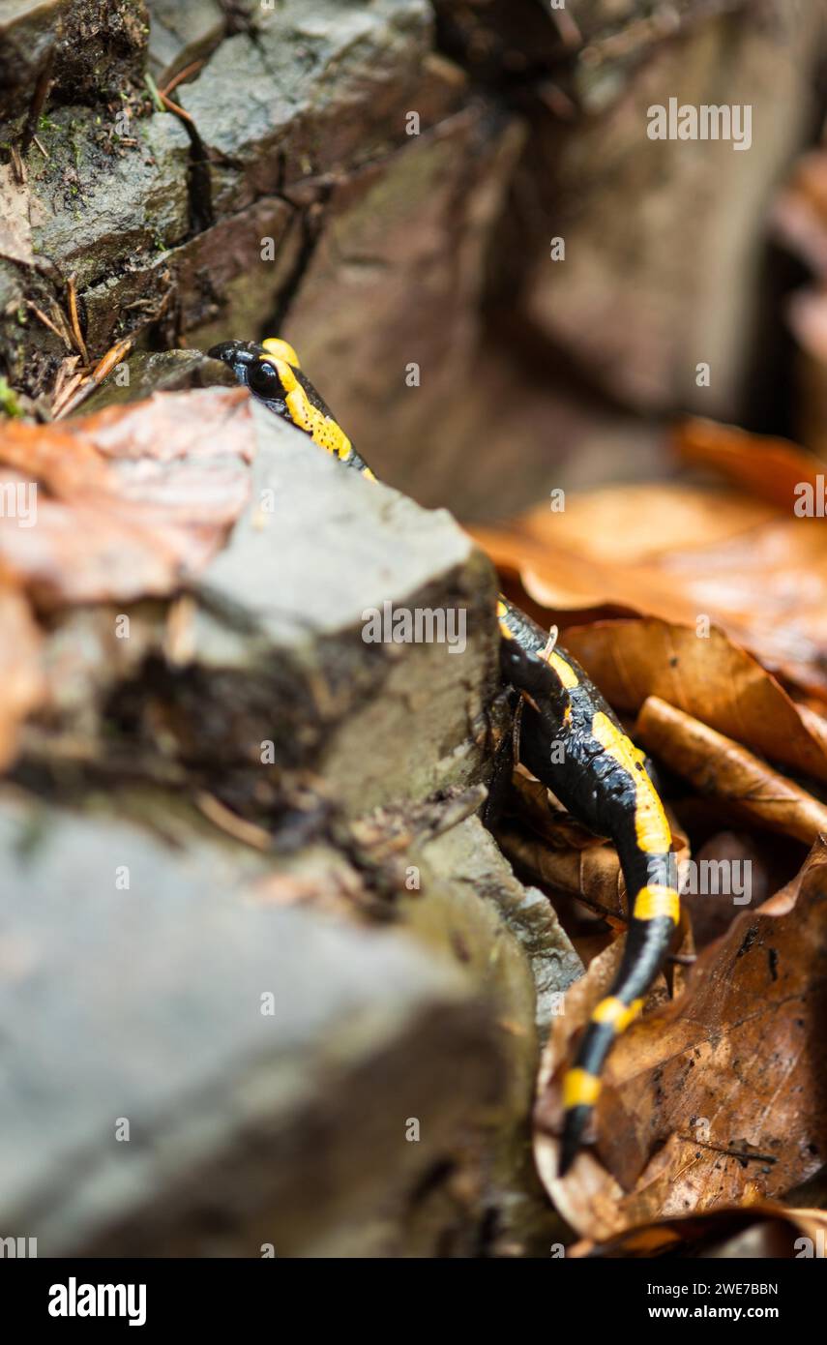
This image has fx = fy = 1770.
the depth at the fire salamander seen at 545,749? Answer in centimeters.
31.3
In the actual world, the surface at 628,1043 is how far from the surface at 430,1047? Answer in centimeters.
5.3
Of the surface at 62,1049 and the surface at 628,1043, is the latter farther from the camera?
Yes
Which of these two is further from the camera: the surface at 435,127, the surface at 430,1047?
surface at 435,127
